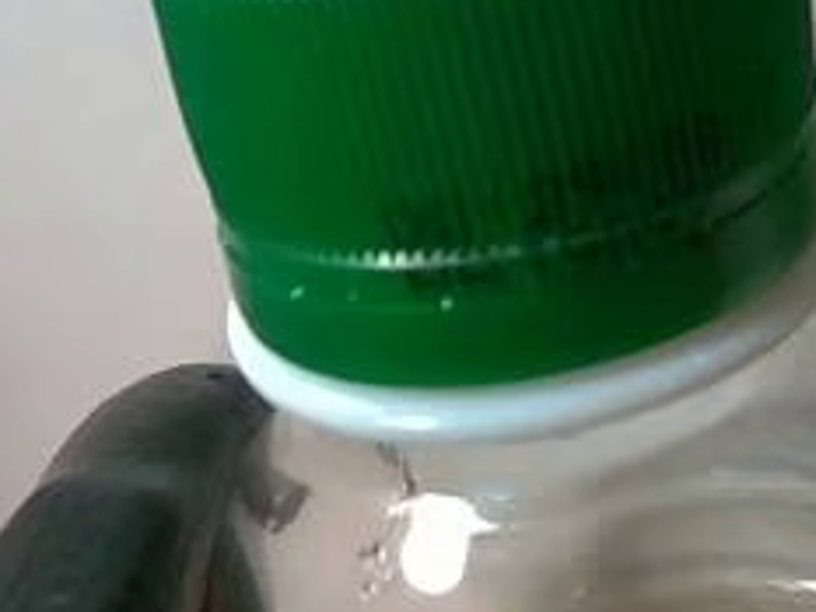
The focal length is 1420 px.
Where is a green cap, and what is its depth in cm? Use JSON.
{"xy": [492, 22], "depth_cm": 6.0}
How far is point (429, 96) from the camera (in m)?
0.061
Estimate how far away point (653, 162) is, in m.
0.064
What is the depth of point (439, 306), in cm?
6.7
